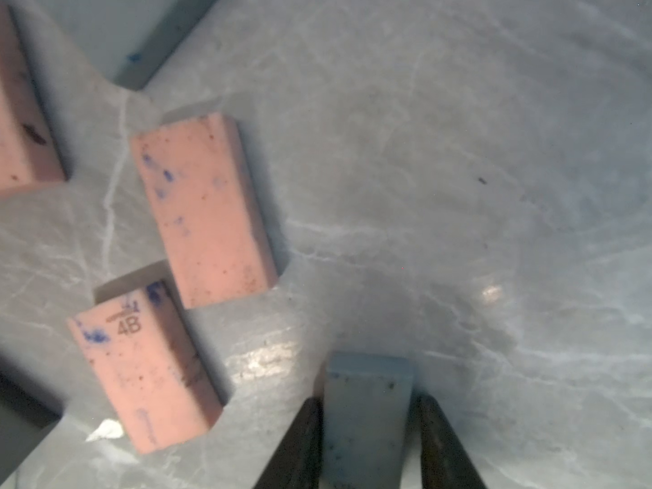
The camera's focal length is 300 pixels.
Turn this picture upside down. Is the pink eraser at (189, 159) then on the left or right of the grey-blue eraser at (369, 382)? right
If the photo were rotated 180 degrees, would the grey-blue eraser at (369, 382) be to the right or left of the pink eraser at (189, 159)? left
